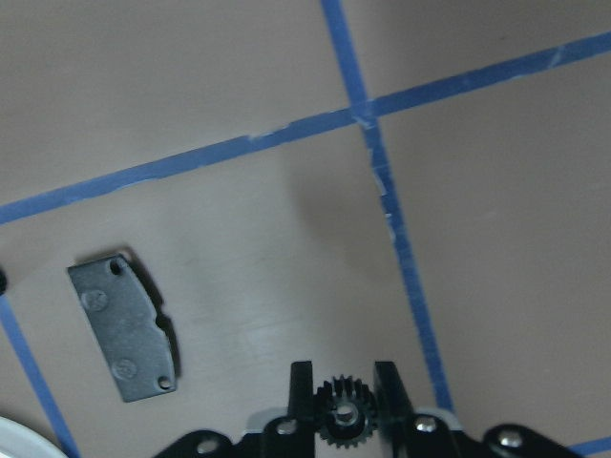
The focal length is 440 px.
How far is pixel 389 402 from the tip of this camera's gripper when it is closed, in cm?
3.5

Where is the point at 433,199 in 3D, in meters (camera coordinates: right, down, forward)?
(0.067, -0.015, 0.240)

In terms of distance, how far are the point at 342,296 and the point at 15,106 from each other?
202 mm

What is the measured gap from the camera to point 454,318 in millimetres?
257

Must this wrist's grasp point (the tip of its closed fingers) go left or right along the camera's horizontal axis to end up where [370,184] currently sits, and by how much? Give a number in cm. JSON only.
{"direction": "right", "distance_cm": 2.1}

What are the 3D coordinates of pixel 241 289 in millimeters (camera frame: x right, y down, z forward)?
(-39, 35, 253)

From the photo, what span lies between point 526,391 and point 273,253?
17.6 cm

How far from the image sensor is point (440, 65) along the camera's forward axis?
224 mm

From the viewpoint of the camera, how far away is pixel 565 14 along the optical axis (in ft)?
0.71

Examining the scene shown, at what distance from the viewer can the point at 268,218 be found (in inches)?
9.56

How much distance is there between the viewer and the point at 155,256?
248mm

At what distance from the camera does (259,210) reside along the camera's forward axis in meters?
0.24

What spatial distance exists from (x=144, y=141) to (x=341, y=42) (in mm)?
114

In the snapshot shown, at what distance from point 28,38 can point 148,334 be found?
166 millimetres

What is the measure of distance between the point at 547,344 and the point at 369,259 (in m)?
0.12

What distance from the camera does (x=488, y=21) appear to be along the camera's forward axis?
219 millimetres

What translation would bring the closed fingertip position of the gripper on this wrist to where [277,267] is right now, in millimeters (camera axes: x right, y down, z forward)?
(-30, -36, 89)

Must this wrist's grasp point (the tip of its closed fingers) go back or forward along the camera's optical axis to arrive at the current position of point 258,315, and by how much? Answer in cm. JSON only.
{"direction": "forward", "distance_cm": 9.6}

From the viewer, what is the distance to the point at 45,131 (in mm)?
233

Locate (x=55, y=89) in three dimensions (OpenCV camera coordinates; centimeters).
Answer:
(-13.1, -7.2, 22.8)

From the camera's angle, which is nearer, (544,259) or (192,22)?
(192,22)

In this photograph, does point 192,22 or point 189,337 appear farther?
point 189,337

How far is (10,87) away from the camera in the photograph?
227 mm

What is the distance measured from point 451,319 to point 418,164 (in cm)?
9.3
